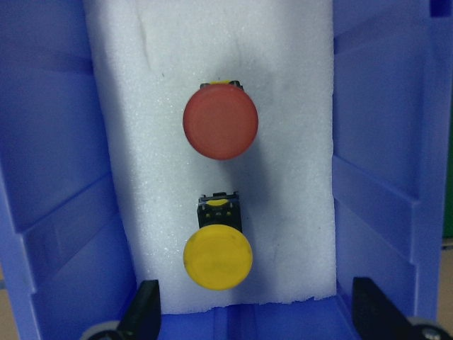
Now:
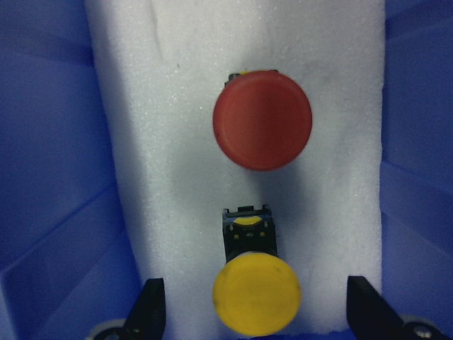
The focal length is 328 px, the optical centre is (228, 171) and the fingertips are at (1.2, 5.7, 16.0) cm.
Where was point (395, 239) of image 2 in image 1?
[345, 222]
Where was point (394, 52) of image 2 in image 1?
[342, 65]
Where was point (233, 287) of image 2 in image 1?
[198, 250]
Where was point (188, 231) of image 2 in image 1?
[172, 214]
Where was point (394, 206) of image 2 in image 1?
[343, 193]
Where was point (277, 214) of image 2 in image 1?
[246, 199]
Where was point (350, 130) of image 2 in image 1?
[306, 129]
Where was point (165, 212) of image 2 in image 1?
[152, 197]
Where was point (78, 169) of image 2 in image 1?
[79, 160]
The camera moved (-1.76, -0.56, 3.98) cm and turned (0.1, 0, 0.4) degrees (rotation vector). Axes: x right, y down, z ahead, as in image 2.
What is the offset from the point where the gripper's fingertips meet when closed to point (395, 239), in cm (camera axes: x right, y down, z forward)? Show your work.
Match in image 1: (345, 222)
Lens distortion: small
With the camera's turn undone = (345, 222) rotated by (-0.1, 0, -0.4) degrees = (345, 222)
Disparity in x = 345 - 395 = -50 px
Pixels from centre = 345 - 228 = 117 px
Depth = (focal length · move right - pixels from centre · move ahead) / disparity = (328 · (-1.76) - 117 · 3.98) / (-50) = (-577.28 - 465.66) / (-50) = -1042.94 / (-50) = 20.9 cm
Right of the camera = (x - centre x) · depth / focal length = (395 - 228) · 20.9 / 328 = 10.6 cm
Down from the camera = (y - centre y) · depth / focal length = (239 - 171) · 20.9 / 328 = 4.3 cm
From the fingertips = (right, down, depth) - fingertips = (10.6, 4.3, 20.9) - (1.2, 5.7, 16.0) = (9.4, -1.4, 4.9) cm
Would closing now pinch that exact spot? no
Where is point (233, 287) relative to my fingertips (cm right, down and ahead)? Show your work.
Match in image 1: (198, 250)
Lens distortion: small
With the camera's turn undone = (198, 250) rotated by (-0.1, 0, -0.4) degrees = (199, 251)
Disparity in y = 251 - 287 = -36 px
Pixels from centre = 251 - 171 = 80 px
Depth = (focal length · move down - pixels from centre · move ahead) / disparity = (328 · (-0.56) - 80 · 3.98) / (-36) = (-183.68 - 318.4) / (-36) = -502.08 / (-36) = 13.9 cm
Right of the camera = (x - centre x) · depth / focal length = (233 - 228) · 13.9 / 328 = 0.2 cm
Down from the camera = (y - centre y) · depth / focal length = (287 - 171) · 13.9 / 328 = 4.9 cm
From the fingertips = (right, down, depth) - fingertips = (0.2, 4.9, 13.9) - (1.2, 5.7, 16.0) = (-1.0, -0.8, -2.1) cm
Would closing now pinch that exact spot? maybe
